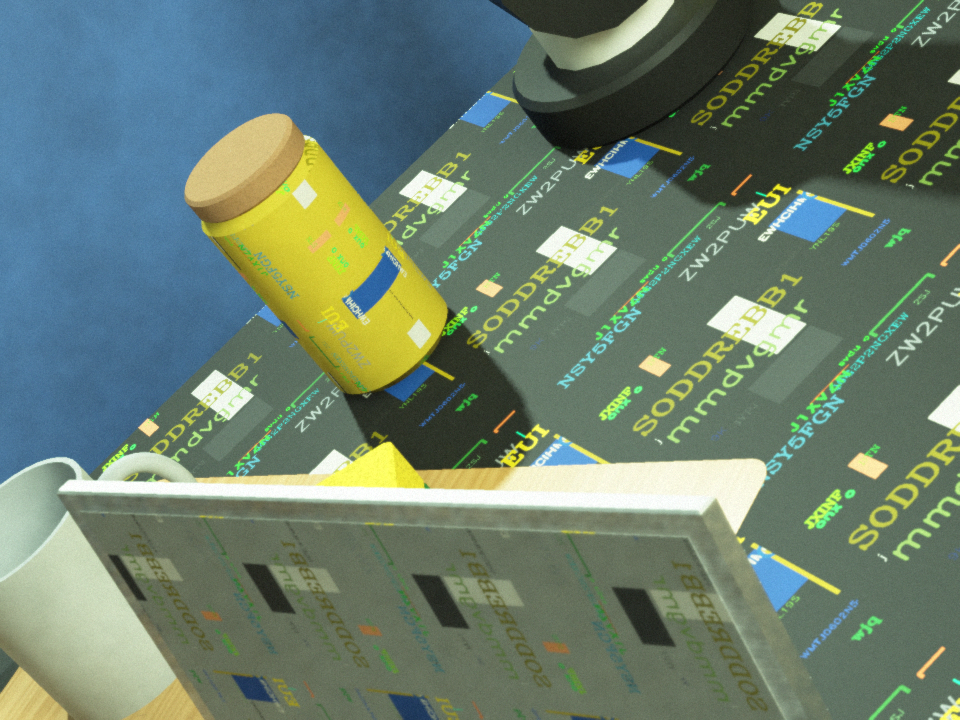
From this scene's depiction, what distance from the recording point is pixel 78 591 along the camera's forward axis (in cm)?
116.0

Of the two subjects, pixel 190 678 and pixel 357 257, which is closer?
pixel 190 678

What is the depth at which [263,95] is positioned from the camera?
162.7cm

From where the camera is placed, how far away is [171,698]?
1.185 meters

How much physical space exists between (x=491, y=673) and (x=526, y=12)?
21.36 inches

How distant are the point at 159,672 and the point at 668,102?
401 mm

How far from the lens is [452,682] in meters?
0.828

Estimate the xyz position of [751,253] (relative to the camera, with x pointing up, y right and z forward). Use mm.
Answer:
(51, 129, 1170)

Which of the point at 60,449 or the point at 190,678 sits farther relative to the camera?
the point at 60,449

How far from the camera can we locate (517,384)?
3.962 ft

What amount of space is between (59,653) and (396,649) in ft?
1.241

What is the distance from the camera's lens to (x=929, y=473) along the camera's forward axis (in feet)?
3.208

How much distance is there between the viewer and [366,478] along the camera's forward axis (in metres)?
1.152

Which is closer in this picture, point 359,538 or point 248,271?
point 359,538

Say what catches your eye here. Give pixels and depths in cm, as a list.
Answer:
- jar (316, 254): 122.8 cm

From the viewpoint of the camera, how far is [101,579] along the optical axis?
1.166 metres

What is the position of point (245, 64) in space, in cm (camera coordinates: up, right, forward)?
(19.4, -15.4, 161.6)

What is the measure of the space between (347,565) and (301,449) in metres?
0.466
